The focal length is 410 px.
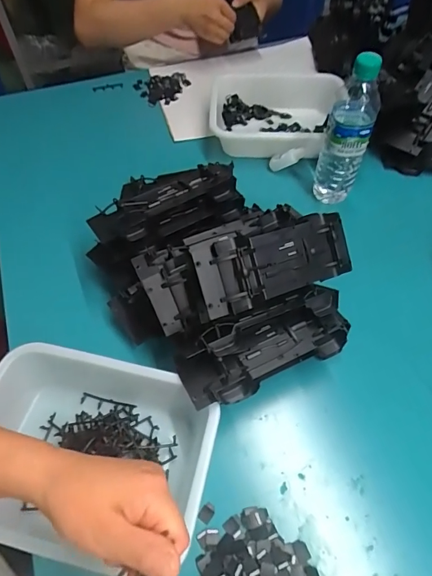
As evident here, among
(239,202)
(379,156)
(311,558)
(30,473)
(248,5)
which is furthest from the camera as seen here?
(248,5)

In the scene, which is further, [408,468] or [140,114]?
[140,114]

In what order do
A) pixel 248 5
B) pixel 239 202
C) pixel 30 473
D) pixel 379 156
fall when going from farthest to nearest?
pixel 248 5, pixel 379 156, pixel 239 202, pixel 30 473

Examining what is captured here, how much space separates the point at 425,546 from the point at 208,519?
0.731 feet

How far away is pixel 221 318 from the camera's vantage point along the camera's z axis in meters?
0.446

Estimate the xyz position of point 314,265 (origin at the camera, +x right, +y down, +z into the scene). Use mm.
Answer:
(113, -26, 470)

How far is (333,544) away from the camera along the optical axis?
16.48 inches

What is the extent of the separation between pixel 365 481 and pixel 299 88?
2.277ft

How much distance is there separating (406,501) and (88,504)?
34.9 cm

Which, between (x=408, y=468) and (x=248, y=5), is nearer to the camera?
(x=408, y=468)

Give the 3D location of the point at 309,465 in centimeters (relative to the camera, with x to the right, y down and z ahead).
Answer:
(10.5, 19.9, 46.1)

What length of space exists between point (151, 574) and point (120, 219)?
1.216 ft

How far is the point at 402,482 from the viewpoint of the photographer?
454 mm

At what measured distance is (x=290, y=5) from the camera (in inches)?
40.07

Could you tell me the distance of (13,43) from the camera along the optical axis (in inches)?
64.85

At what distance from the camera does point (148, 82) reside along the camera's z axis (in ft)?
2.840

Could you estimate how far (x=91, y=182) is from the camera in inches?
43.97

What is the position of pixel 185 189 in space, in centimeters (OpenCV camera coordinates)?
(-4.0, -13.0, 54.0)

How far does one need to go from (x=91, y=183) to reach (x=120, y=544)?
100.8cm

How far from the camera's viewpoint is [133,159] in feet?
3.444

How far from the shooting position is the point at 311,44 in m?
0.928

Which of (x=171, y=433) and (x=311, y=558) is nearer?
(x=311, y=558)

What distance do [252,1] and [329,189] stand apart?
1.653 feet
